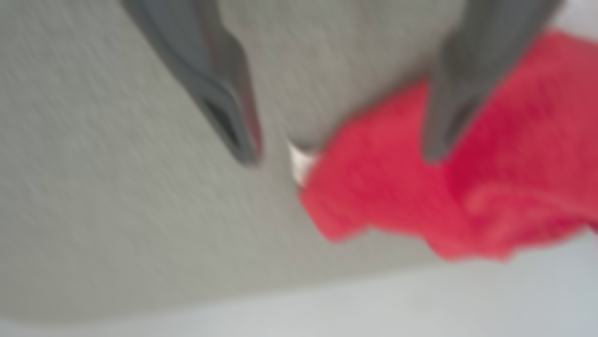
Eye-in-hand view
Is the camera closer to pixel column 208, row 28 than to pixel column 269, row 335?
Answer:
Yes.
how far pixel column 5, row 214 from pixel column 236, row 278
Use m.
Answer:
0.187 m.
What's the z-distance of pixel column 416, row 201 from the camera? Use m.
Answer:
0.215 m.
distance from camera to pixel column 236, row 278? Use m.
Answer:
0.374 m.
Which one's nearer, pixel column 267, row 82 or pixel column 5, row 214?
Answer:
Pixel column 267, row 82.
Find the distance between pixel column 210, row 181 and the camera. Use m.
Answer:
0.243 m.
